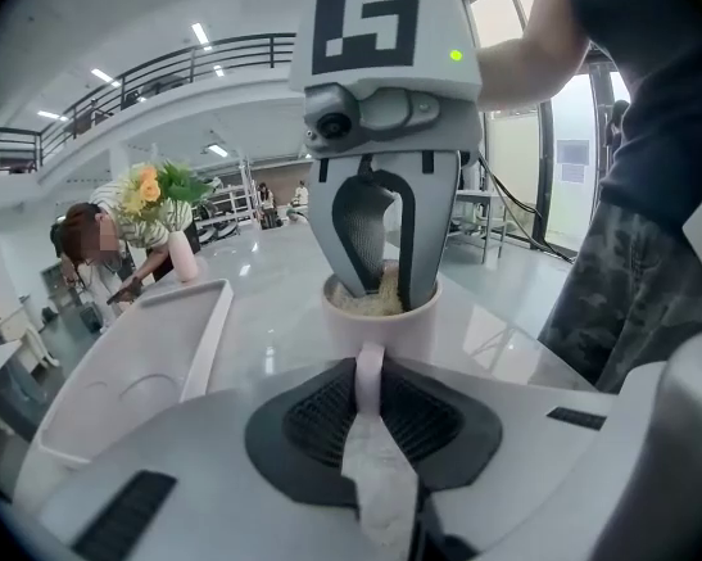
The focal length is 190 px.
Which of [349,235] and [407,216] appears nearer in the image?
[407,216]

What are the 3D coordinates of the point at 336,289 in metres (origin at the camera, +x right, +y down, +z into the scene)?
(-0.010, 0.006, 0.134)

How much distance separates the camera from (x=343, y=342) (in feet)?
0.387

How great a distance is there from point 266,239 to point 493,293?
168.9 cm

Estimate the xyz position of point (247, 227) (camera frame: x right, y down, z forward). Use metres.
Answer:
(-1.656, -0.810, 2.826)

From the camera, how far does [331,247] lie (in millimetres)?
127

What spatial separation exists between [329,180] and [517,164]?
3.467m

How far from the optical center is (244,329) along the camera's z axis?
0.243 metres

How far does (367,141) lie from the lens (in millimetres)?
94

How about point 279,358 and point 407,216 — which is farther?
point 279,358

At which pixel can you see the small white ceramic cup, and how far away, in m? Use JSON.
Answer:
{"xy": [383, 322], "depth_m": 0.108}

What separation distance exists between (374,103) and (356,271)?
9.7 cm

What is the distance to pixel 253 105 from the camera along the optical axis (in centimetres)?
203.8

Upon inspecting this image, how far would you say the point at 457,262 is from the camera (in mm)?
1999

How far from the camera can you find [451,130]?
0.074 m

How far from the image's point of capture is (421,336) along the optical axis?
114 millimetres

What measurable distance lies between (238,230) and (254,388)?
3.259m

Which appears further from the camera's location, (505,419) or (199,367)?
(199,367)
